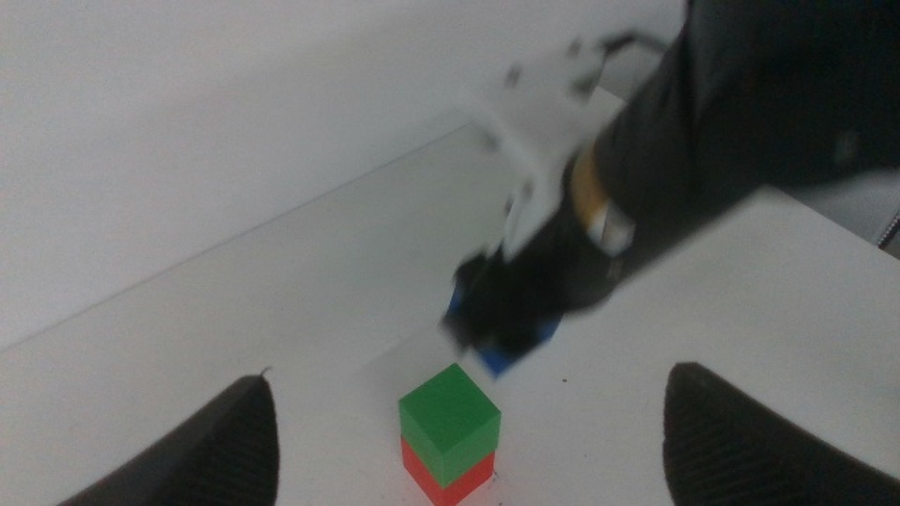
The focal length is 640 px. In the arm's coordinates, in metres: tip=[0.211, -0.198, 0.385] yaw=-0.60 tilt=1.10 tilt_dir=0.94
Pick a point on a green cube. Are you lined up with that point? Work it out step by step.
Green cube: pixel (447, 412)
Where the gripper would land if lowered vertically: below the picture
Gap right in the picture ≈ 0.005 m
Gap up in the picture ≈ 0.152 m
Picture right, in the arm's axes = (cos(yaw), sin(yaw)) = (cos(-0.60), sin(-0.60)) = (0.825, -0.565)
Picture up, in the arm's axes = (-sin(yaw), cos(yaw)) = (0.565, 0.825)
Move = gap right × picture right + gap up × picture up = 0.005 × (0.825, -0.565) + 0.152 × (0.565, 0.825) = (0.090, 0.123) m
New position = tip + move = (0.211, -0.198) + (0.090, 0.123) = (0.301, -0.075) m
Distance to move = √(0.090² + 0.123²) = 0.152 m
Lined up (within 0.02 m)? 0.152 ≥ 0.02, so no
